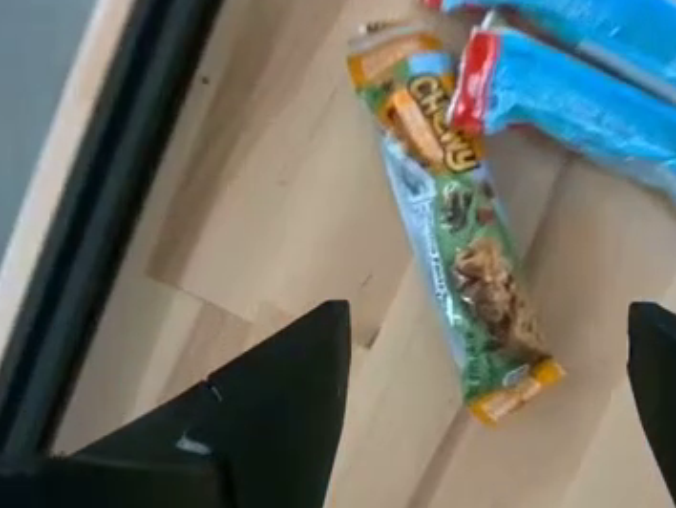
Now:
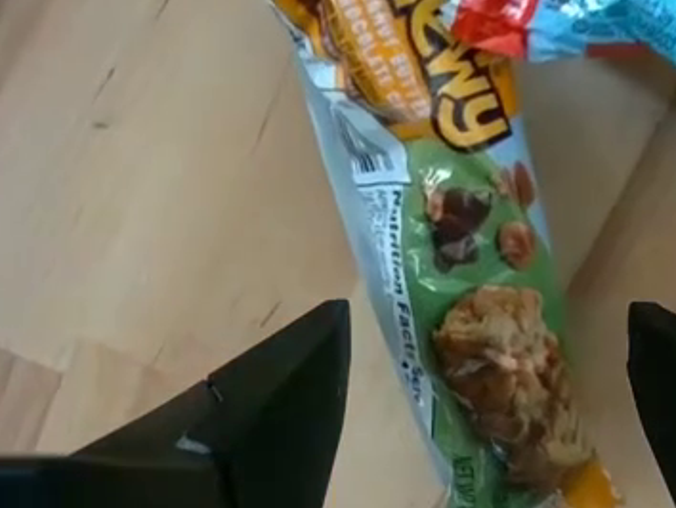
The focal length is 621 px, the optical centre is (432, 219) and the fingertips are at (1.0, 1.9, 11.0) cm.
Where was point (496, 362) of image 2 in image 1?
[482, 278]
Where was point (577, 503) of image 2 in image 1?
[541, 379]
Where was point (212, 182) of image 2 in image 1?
[338, 211]
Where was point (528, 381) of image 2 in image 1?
[498, 287]
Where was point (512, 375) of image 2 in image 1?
[490, 284]
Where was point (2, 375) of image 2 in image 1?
[220, 324]
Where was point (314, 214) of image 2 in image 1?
[389, 225]
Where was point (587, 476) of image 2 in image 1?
[546, 364]
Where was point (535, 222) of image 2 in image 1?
[496, 207]
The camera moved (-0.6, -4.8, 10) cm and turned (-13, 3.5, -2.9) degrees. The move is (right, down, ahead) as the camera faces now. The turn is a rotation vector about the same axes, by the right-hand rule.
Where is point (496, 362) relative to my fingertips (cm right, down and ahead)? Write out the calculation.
Same point in image 1: (482, 278)
Lens distortion: small
With the camera's turn undone = (482, 278) rotated by (13, -3.5, 2.9) degrees = (444, 138)
Shift in y = 138 - 362 = -224 px
Pixels from centre = 138 - 219 = -81 px
Depth = (focal length * move down - pixels from centre * move ahead) / shift = (621 * (-4.8) - (-81) * 10) / (-224) = (-2980.8 - (-810)) / (-224) = -2170.8 / (-224) = 9.7 cm
Right of the camera = (x - centre x) * depth / focal length = (496 - 432) * 9.7 / 621 = 1.0 cm
Down from the camera = (y - centre y) * depth / focal length = (362 - 219) * 9.7 / 621 = 2.2 cm
From the fingertips = (right, down, depth) - fingertips = (1.0, 2.2, 9.7) - (1.0, 1.9, 11.0) = (0.0, 0.3, -1.3) cm
Would closing now pinch that exact spot? yes
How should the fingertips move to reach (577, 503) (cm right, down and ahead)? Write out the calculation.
Same point in image 1: (541, 379)
Lens distortion: small
With the camera's turn undone = (541, 379) rotated by (13, -3.5, 2.9) degrees = (495, 238)
Shift in y = 238 - 503 = -265 px
Pixels from centre = 238 - 219 = 19 px
Depth = (focal length * move down - pixels from centre * move ahead) / shift = (621 * (-4.8) - 19 * 10) / (-265) = (-2980.8 - 190) / (-265) = -3170.8 / (-265) = 12.0 cm
Right of the camera = (x - centre x) * depth / focal length = (577 - 432) * 12.0 / 621 = 2.8 cm
Down from the camera = (y - centre y) * depth / focal length = (503 - 219) * 12.0 / 621 = 5.5 cm
From the fingertips = (right, down, depth) - fingertips = (2.8, 5.5, 12.0) - (1.0, 1.9, 11.0) = (1.8, 3.6, 1.0) cm
Would closing now pinch that exact spot? no
